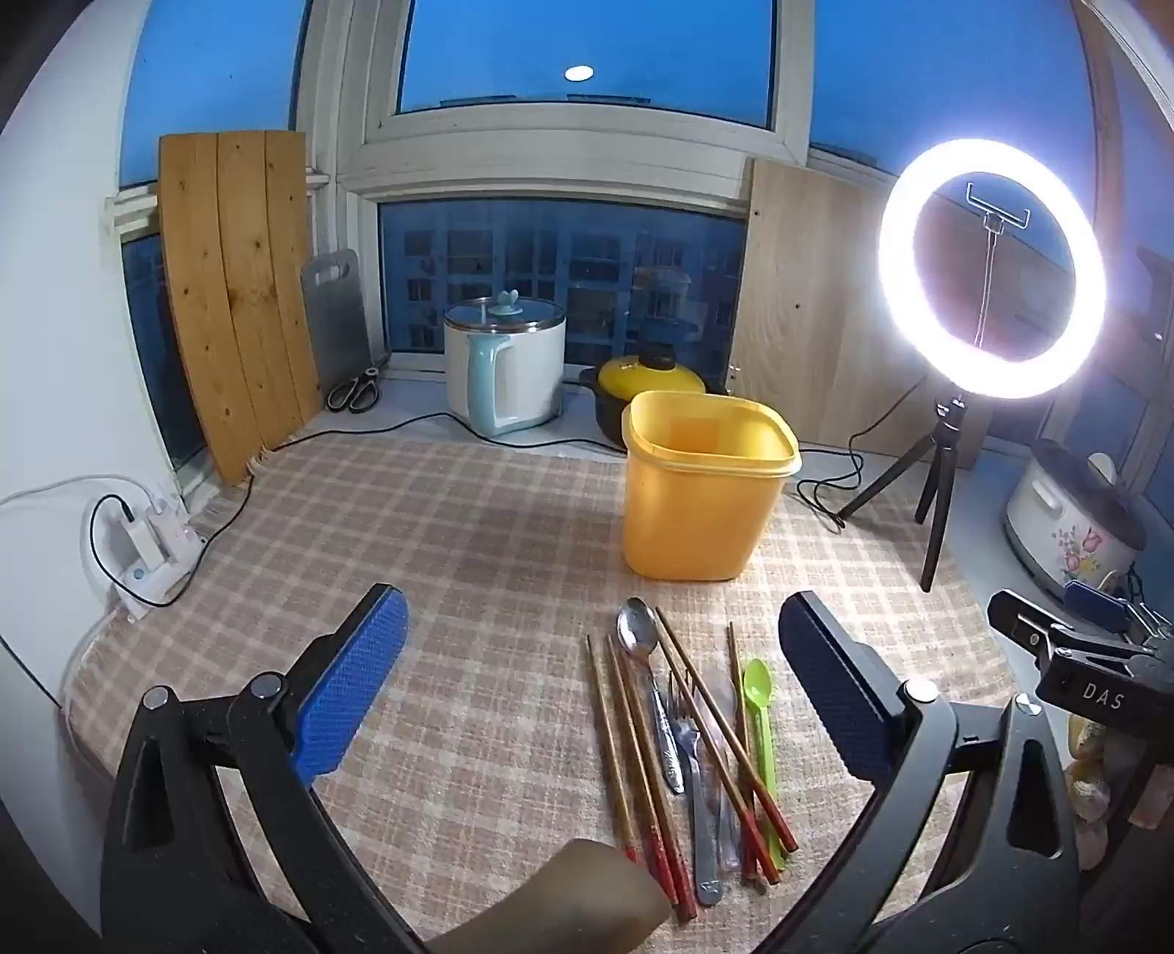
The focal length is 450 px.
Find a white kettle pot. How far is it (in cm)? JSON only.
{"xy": [507, 366], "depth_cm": 54.2}
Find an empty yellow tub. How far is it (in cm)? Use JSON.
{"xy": [698, 492], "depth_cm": 33.3}
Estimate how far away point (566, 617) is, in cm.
36.0
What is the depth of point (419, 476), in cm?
50.6
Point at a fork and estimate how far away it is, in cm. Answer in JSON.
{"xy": [686, 742], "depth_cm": 26.6}
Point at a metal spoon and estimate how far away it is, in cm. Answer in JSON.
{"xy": [636, 630], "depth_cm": 34.3}
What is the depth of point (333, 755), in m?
0.064
